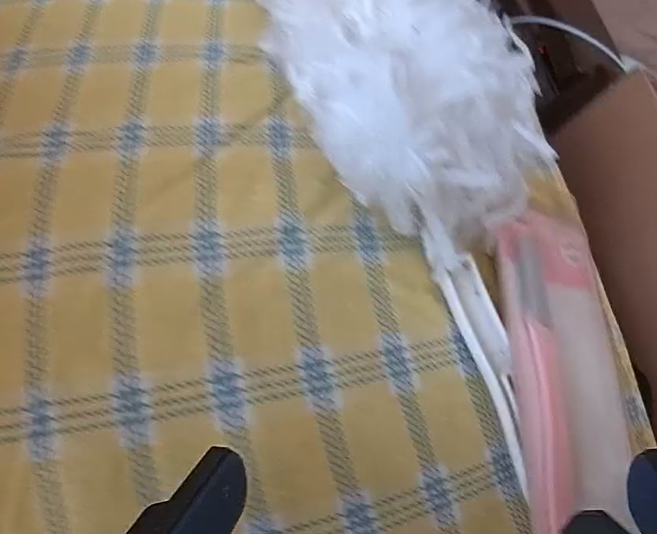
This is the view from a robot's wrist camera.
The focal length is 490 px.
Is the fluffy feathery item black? No, the fluffy feathery item is white.
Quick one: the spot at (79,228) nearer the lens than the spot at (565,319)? Yes
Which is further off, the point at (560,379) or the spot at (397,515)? For the point at (560,379) versus the spot at (397,515), the deeper object is the point at (560,379).
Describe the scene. A surface is covered with a yellow cloth patterned with blue and white checks. A fluffy white feathery item lies on it near a pink and clear package, with brown cardboard at the right. Dark gripper fingers show at the bottom edge.
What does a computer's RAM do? RAM temporarily holds the data and programs a computer is currently using.
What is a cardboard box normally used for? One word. Storage
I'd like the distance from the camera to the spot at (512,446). The camera sees the spot at (512,446) at a depth of 154 mm.
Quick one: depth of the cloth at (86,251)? The depth of the cloth at (86,251) is 141 mm.
